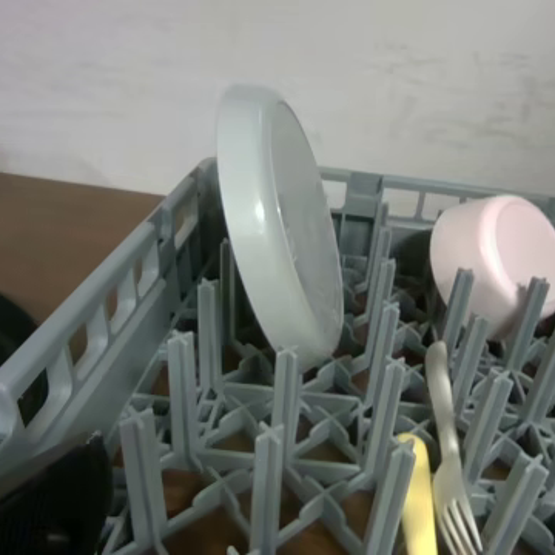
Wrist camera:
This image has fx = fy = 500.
1. Can you see if the fork at <449, 447> is left of the fingertips? (yes/no)
No
2. Would the gripper still be short of the fork at <449, 447> after advancing 30 cm in the direction it points? (yes/no)
No
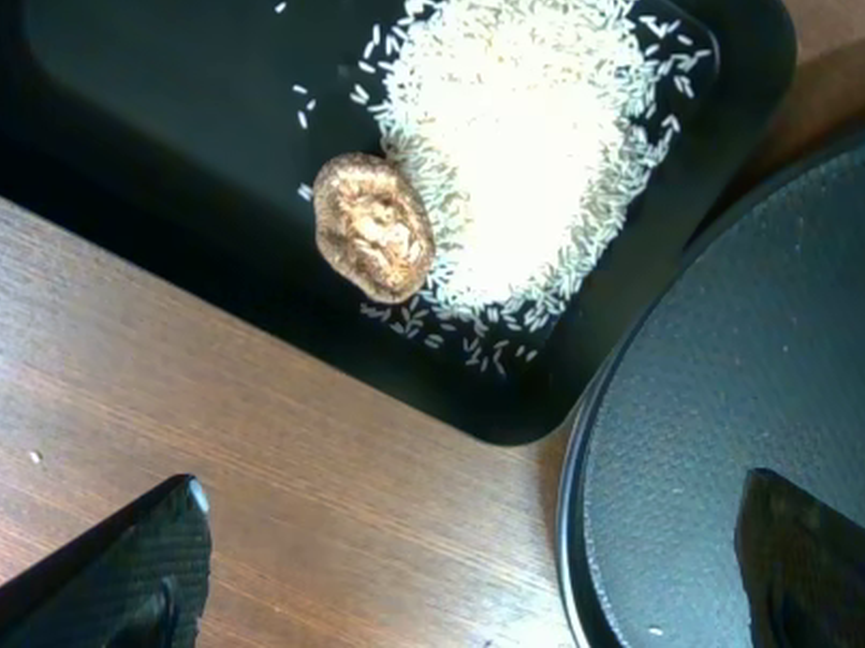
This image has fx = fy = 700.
3. Can you see if the shallow tray at <46, 50> is left of the fingertips? (yes/no)
Yes
4. Would the gripper still be short of the shallow tray at <46, 50> after advancing 30 cm in the direction it points? (yes/no)
No
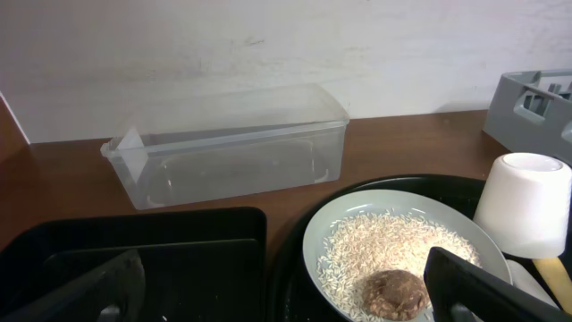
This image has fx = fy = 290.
5. Can you see if the tub at <234, 154> is left of the fingertips? (yes/no)
Yes
6. Would the gripper still be short of the tub at <234, 154> after advancing 50 cm in the direction it points? (yes/no)
No
